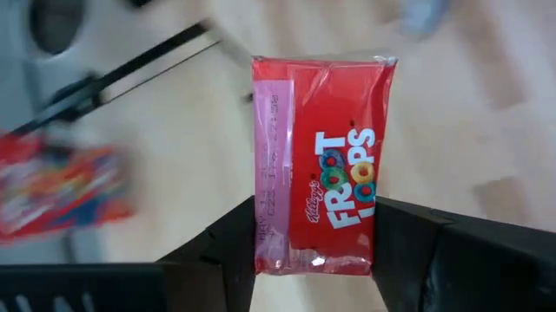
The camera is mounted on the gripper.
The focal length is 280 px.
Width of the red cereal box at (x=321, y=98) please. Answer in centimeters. 3.6cm.
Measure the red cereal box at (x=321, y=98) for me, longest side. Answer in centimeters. 6.4cm.
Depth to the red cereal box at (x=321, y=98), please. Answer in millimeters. 81mm.
